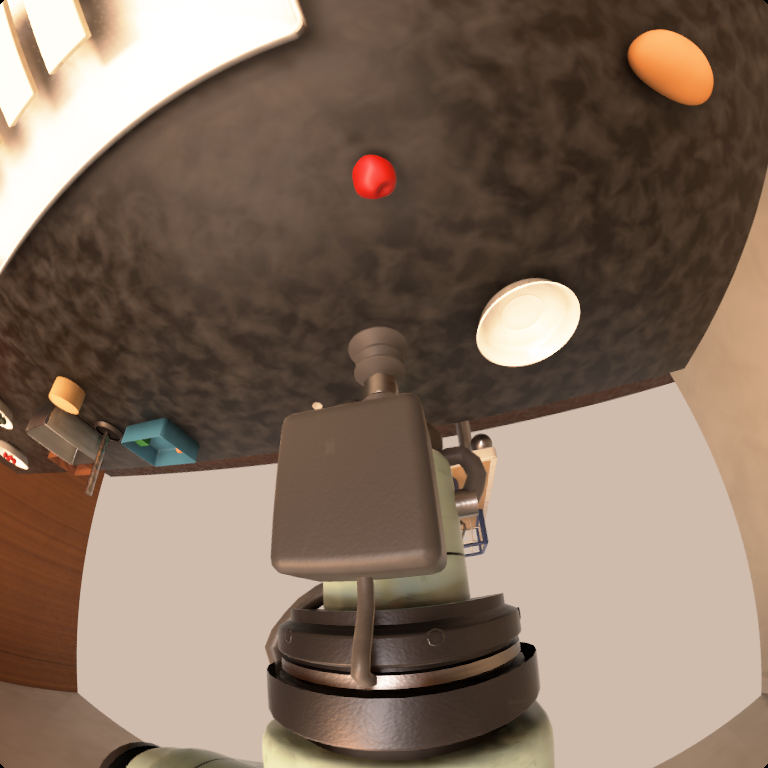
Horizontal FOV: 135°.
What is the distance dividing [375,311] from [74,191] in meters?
0.453

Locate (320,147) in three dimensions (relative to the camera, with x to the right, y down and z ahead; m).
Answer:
(-0.063, -0.234, 0.259)

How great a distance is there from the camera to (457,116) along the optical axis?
0.779 feet

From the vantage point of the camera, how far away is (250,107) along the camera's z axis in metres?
0.214

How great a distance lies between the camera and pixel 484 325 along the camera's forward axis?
44.2cm

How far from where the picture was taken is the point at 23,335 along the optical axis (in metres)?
0.362

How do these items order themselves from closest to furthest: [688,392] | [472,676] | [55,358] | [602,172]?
[472,676] < [602,172] < [55,358] < [688,392]

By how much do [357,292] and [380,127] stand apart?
0.685ft

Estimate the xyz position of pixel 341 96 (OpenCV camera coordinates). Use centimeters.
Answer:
(-4.0, -26.8, 21.8)

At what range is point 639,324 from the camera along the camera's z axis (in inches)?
18.36

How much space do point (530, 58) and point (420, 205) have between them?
21.1cm

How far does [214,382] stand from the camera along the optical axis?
52.6 cm

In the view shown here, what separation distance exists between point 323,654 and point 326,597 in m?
0.023

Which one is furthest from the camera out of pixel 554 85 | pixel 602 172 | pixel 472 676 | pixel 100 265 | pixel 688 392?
pixel 688 392

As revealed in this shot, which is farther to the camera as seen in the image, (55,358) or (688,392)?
(688,392)

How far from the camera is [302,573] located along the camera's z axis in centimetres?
5.0

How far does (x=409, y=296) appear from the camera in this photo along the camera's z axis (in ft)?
1.369

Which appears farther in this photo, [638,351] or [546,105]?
[638,351]

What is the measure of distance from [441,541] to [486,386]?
563mm

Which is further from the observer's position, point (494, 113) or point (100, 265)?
point (100, 265)

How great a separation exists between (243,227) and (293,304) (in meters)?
0.126

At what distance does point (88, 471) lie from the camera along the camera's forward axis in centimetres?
78.5

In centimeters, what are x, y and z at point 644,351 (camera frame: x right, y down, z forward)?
(54.5, -6.8, 52.6)
